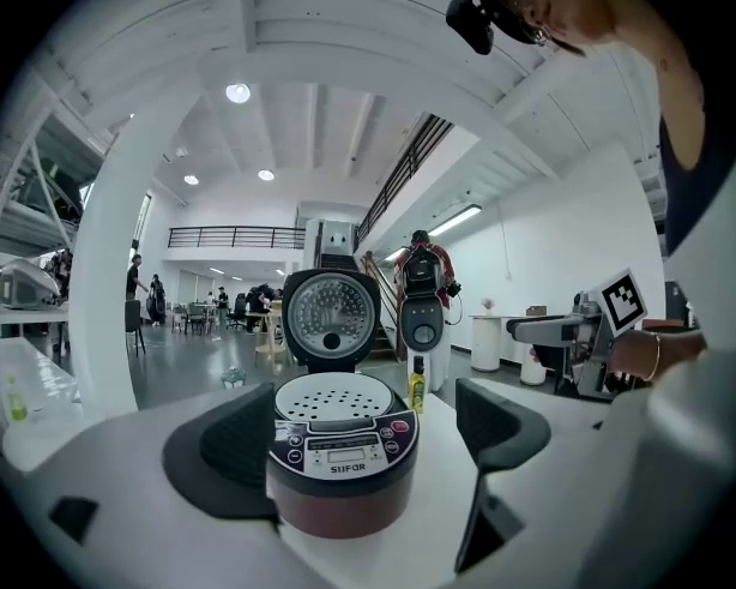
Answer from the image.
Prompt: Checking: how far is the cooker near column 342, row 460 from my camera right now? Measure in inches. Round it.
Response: 6 in

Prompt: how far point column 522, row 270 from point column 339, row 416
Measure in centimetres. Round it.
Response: 279 cm

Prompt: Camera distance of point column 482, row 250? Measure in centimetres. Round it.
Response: 268 cm

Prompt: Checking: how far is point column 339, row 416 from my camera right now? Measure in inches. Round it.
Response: 12 in

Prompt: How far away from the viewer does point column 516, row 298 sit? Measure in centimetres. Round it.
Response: 209 cm

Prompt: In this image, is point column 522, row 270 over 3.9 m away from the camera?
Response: no

